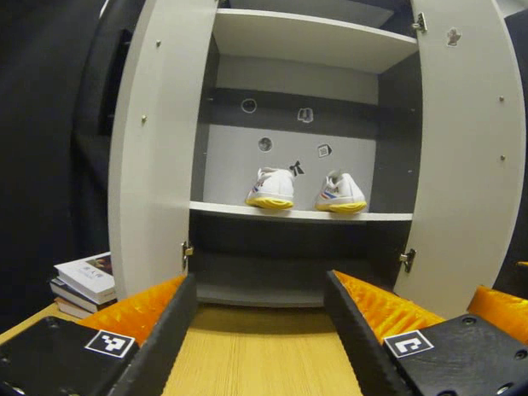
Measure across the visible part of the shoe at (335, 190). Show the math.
Real span ≈ 7.9 cm
Endpoints: (321, 189), (362, 194)
Span in pixels = √((362 - 321)² + (194 - 189)²) = 41 px
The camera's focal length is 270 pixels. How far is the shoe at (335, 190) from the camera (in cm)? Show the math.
Distance from the camera = focal length · real span / span in pixels = 270 · 7.9 / 41 = 52.0 cm
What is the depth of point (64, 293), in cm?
42.0
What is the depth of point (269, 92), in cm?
78.9
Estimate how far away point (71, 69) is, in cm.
80.3
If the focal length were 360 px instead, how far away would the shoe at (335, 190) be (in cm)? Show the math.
Distance from the camera = focal length · real span / span in pixels = 360 · 7.9 / 41 = 69.4 cm
